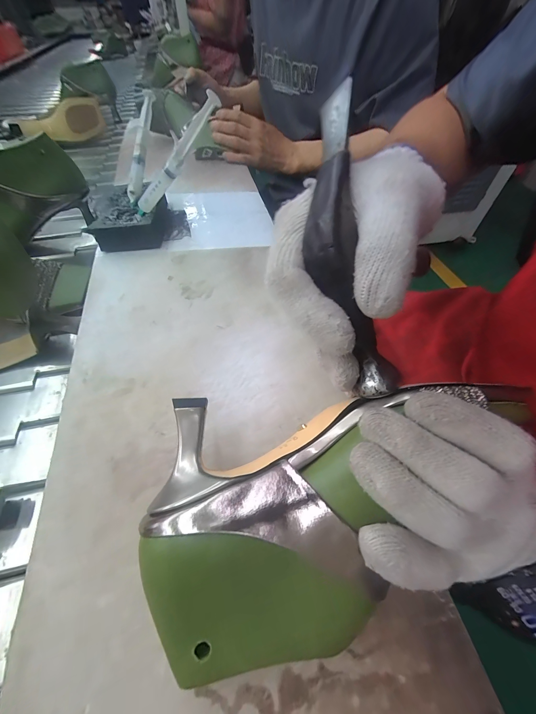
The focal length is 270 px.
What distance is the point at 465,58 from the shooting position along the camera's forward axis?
3.407ft

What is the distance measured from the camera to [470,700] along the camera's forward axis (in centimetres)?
13.8

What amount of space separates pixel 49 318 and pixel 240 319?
22.4cm

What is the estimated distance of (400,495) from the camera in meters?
0.126

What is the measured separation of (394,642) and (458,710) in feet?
0.114

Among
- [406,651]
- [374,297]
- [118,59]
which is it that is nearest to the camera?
[374,297]

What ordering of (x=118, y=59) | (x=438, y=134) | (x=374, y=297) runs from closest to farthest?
1. (x=374, y=297)
2. (x=438, y=134)
3. (x=118, y=59)

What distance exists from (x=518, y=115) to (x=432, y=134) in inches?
2.89

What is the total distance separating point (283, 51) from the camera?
57.3 cm

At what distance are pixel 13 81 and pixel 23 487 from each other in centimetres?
208.6

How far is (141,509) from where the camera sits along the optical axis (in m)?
0.188

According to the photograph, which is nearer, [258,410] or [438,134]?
[258,410]

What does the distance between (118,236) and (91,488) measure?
0.298m

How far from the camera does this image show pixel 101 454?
0.208 meters

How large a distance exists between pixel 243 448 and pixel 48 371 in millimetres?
265

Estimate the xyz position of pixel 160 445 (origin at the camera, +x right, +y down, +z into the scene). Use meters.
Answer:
(-0.084, 0.069, 0.214)

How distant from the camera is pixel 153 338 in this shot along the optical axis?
279 millimetres

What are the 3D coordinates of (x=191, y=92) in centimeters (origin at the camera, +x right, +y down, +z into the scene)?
(-16.8, -58.6, 60.5)

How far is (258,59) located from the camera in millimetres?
656

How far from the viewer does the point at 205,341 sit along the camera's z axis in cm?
27.6

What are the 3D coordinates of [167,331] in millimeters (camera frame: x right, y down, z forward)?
(-104, -26, 283)

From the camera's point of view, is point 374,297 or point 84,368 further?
point 84,368

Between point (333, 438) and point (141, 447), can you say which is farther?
point (141, 447)
